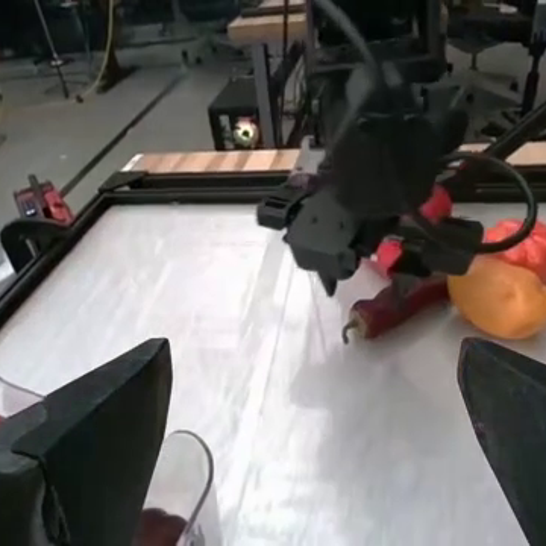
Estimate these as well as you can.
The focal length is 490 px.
(1) Should you shift left or right to be lined up with the red-orange pumpkin at (536, 255)?
Solution: right
(2) Should you shift left or right to be lined up with the dark red pepper at (378, 313)?
Solution: right
(3) If the gripper moves 0.13m in the direction it points, is it still short of the dark red pepper at (378, 313), or not? (yes/no)
Solution: yes
